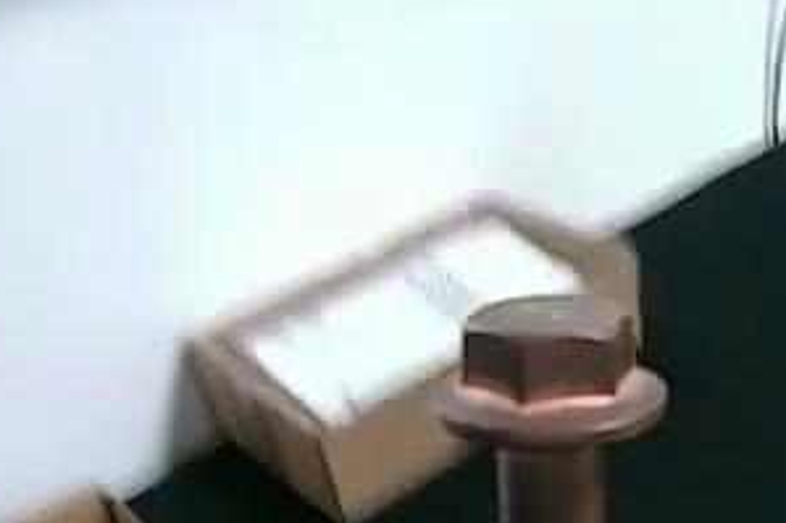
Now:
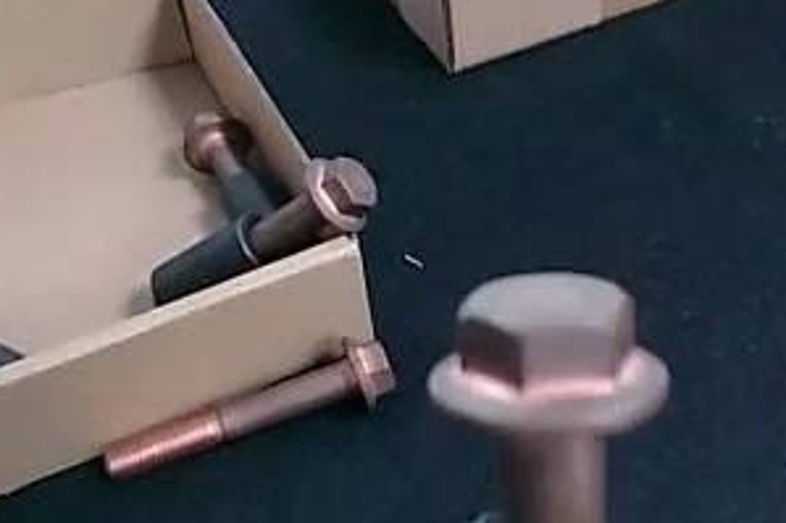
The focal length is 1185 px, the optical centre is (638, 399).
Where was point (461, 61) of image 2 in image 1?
[350, 520]
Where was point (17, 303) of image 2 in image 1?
out of view
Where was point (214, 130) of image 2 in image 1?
out of view
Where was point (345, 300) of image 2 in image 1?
out of view
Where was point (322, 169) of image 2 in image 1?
out of view
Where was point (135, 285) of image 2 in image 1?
out of view
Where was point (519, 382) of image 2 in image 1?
moved
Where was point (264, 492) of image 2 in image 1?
out of view
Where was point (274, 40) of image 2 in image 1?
out of view
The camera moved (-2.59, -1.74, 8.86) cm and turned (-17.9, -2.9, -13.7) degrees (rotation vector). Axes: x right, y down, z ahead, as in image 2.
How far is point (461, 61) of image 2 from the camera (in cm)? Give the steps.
Match in image 1: (350, 520)
Lens distortion: small
Corrected for the turn = (350, 520) rotated by (17.9, 2.9, 13.7) degrees = (430, 83)
Shift in x = 430 - 461 = -31 px
Pixels from centre = 430 - 638 = -208 px
Depth = (focal length · move right - pixels from centre · move ahead) / shift = (1185 · (-2.59) - (-208) · 8.86) / (-31) = (-3069.15 - (-1842.88)) / (-31) = -1226.27 / (-31) = 39.6 cm
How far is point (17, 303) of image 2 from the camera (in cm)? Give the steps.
Match in image 1: out of view, so can't triangulate
Depth ≈ 33.3 cm
